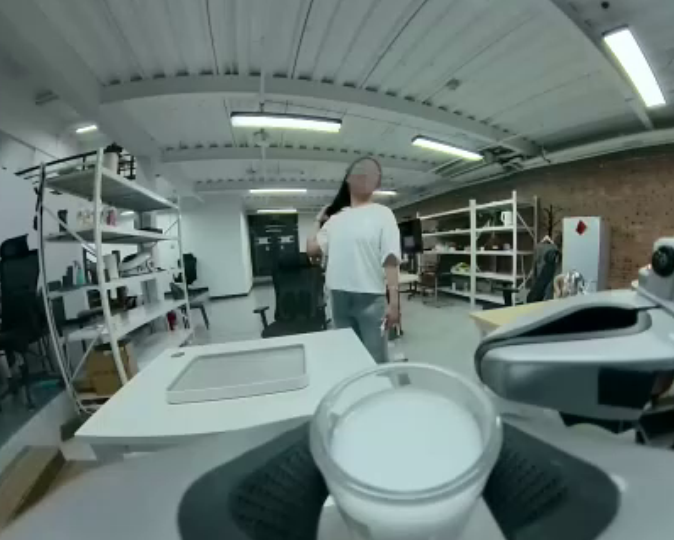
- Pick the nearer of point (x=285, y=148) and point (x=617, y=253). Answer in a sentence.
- Point (x=617, y=253) is in front.
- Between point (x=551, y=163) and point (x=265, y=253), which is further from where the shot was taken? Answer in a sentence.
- I'd go with point (x=265, y=253).
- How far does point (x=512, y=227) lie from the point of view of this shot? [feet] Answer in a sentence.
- The camera is 9.4 feet from point (x=512, y=227).
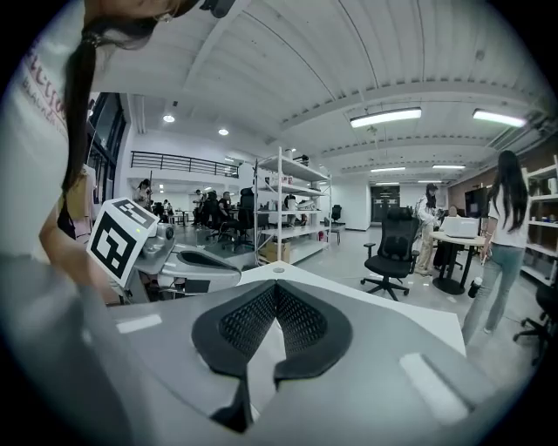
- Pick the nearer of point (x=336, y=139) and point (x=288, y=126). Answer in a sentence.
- Point (x=288, y=126) is in front.
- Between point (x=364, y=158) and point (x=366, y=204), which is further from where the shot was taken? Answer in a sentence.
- I'd go with point (x=366, y=204).
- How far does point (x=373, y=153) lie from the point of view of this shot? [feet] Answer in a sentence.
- The camera is 9.5 feet from point (x=373, y=153).
